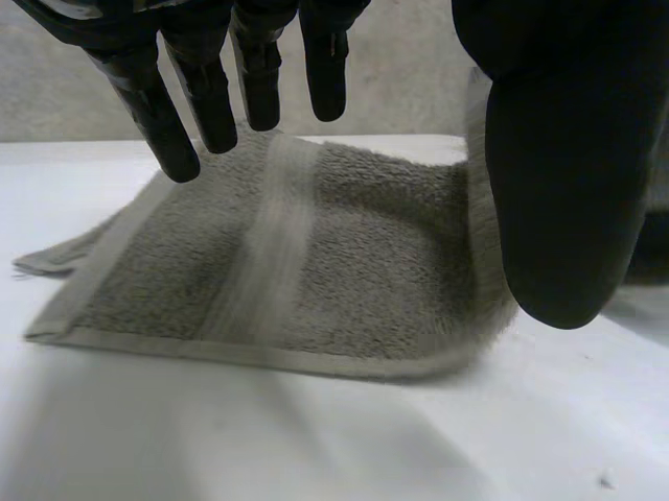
Prompt: The surface at (9, 141) vs the surface at (494, 419), which is nearer the lens?
Response: It's the surface at (494, 419).

Prompt: How far away does the surface at (409, 25) sit from the point where this was shot? A rough figure will do.
Response: Approximately 80 cm.

Prompt: Report the point-to-point distance between the surface at (9, 141) and the surface at (408, 302). A rough figure will do.
Response: Best guess: 61 cm.

Prompt: What distance is the surface at (354, 449) from the camera at? A rough figure will do.
Response: Approximately 13 cm.

Prompt: Distance of the surface at (408, 302) from the lens? A rough figure will do.
Response: Its depth is about 20 cm.

